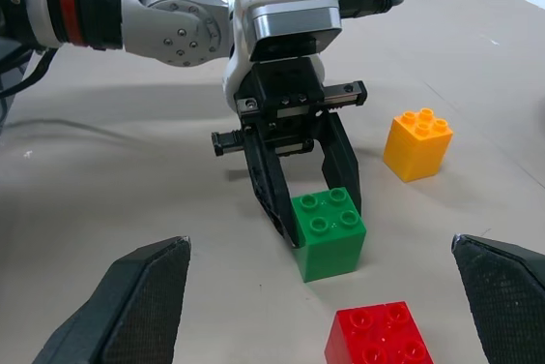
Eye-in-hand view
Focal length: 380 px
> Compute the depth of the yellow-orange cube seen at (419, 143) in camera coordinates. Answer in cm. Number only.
24.8
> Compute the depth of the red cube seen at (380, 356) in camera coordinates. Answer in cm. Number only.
13.6
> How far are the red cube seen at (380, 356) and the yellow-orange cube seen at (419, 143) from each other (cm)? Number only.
15.6
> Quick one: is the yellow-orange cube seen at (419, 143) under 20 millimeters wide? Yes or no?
No
